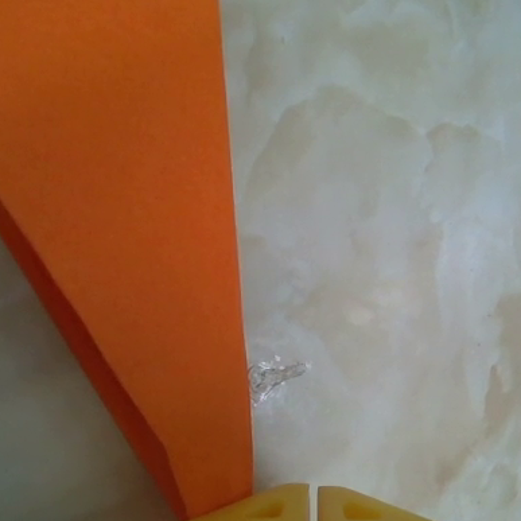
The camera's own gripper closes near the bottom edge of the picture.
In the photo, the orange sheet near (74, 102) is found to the left of the gripper.
